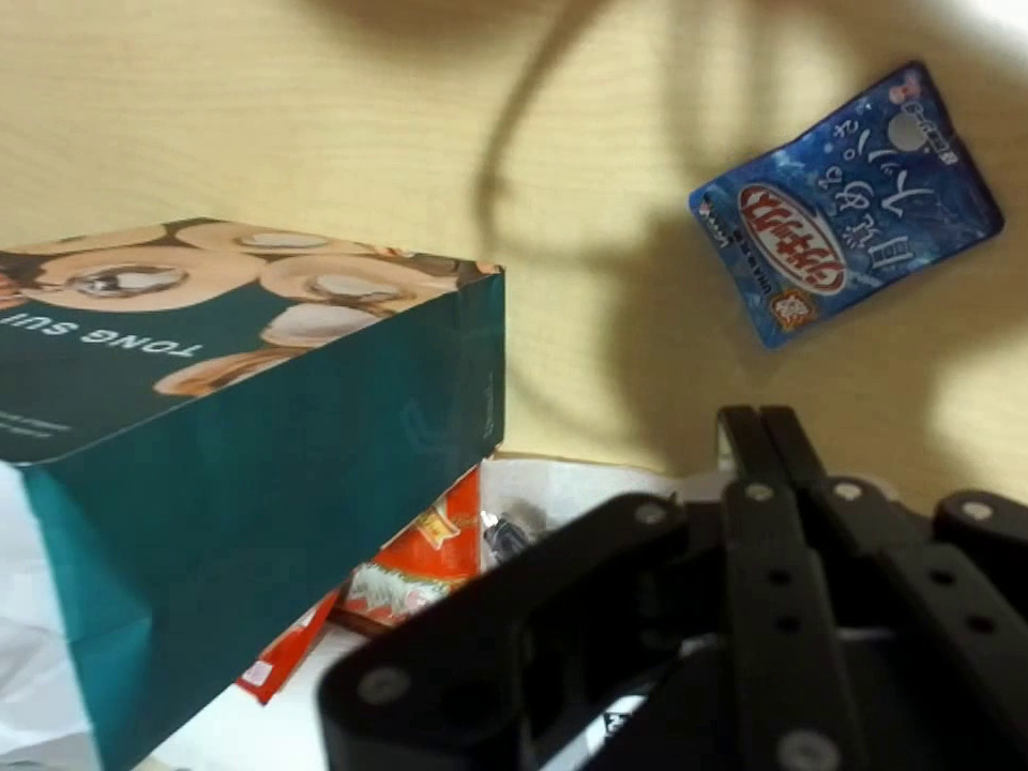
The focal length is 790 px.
Determine the distance from the green bag at column 283, row 513 to the blue packet at column 851, row 210. Measure in centimetres. Roughly is fine. Reply in plain English.
=> The actual distance between the green bag at column 283, row 513 and the blue packet at column 851, row 210 is close to 27 cm.
How wide is the blue packet at column 851, row 210 where the fingers would close on it (centimetres)? Roughly is fine. Reply in plain English.
=> To fit around the blue packet at column 851, row 210, the fingers should spread 8 cm.
Determine the length of the blue packet at column 851, row 210. Measure in centimetres. Roughly is fine. Reply in plain English.
=> The real-world length of the blue packet at column 851, row 210 comes to approximately 12 cm.
Pick the nearer of the blue packet at column 851, row 210 and the green bag at column 283, row 513. Reply in plain English.
=> Checking the blue packet at column 851, row 210 against the green bag at column 283, row 513, the one with less depth is the green bag.
